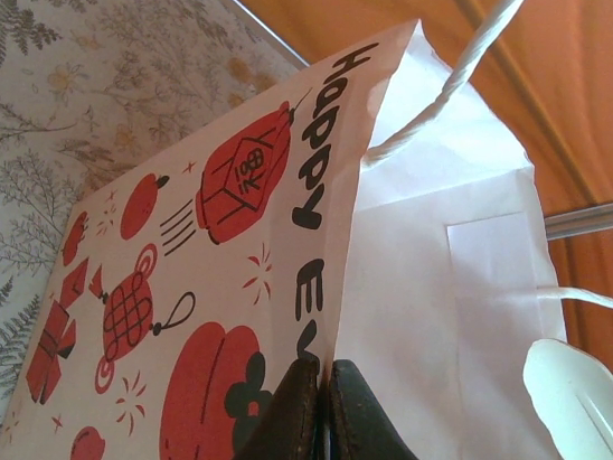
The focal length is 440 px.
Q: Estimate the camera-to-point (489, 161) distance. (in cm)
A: 19.8
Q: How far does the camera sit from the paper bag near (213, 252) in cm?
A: 14.9
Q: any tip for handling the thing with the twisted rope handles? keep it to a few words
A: pinch the rim gently, avoid tearing
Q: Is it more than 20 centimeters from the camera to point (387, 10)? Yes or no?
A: yes
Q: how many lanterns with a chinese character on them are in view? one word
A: one
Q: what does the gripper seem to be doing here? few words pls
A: gripping the rim of a bag
